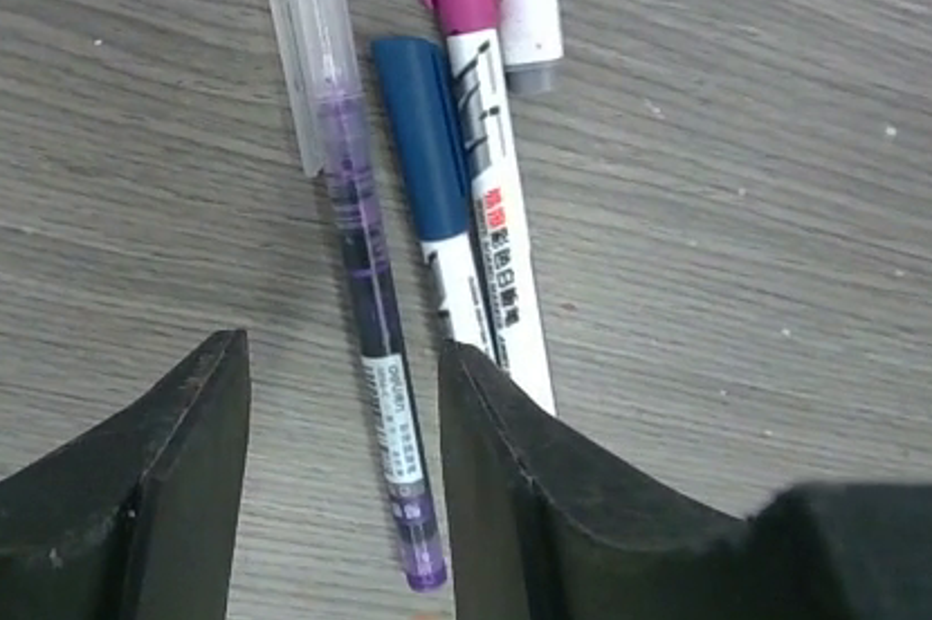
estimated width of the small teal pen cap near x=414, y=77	1.4cm
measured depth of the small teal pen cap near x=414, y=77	17.2cm
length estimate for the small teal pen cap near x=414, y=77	4.0cm
